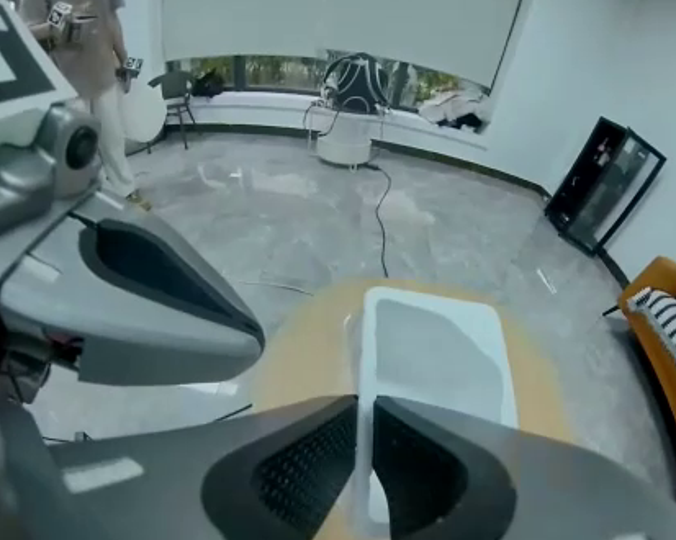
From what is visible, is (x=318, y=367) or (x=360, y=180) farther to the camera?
(x=360, y=180)

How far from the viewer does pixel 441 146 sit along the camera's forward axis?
2.22m

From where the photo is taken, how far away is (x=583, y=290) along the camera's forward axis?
117.3 centimetres

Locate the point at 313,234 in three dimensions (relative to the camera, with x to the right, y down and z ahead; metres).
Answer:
(-0.127, -0.181, 1.273)

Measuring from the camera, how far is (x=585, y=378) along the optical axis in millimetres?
747

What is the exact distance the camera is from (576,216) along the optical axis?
57.81 inches

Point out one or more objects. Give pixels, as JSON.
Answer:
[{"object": "thin white tray", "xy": [436, 352]}]

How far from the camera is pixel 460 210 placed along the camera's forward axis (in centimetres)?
165.4

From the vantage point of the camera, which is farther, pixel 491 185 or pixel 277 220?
pixel 491 185

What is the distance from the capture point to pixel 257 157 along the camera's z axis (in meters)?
1.93

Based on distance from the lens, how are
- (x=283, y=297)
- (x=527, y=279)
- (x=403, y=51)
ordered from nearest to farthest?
(x=283, y=297)
(x=527, y=279)
(x=403, y=51)

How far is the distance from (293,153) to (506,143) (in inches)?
82.80

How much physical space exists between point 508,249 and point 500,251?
0.299 ft

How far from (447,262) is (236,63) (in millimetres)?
2791

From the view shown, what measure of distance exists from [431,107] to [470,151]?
0.60 m

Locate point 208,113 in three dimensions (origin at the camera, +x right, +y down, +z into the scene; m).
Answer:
(-1.362, -1.604, 2.212)

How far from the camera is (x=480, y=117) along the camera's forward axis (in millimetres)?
1951

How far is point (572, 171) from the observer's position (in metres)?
1.54
